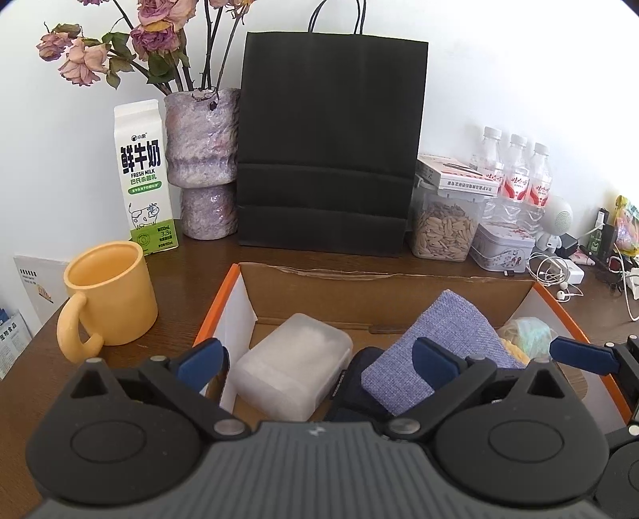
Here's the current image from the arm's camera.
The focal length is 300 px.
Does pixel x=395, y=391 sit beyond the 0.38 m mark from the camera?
no

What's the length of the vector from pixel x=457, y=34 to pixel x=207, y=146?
0.47 m

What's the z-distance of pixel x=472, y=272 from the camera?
0.43 m

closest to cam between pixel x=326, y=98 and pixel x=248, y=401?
pixel x=248, y=401

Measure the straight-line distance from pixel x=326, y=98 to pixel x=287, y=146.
0.09 m

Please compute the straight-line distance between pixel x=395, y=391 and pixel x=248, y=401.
0.12 m

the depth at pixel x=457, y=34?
0.36 m

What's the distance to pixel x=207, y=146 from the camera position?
0.38 m

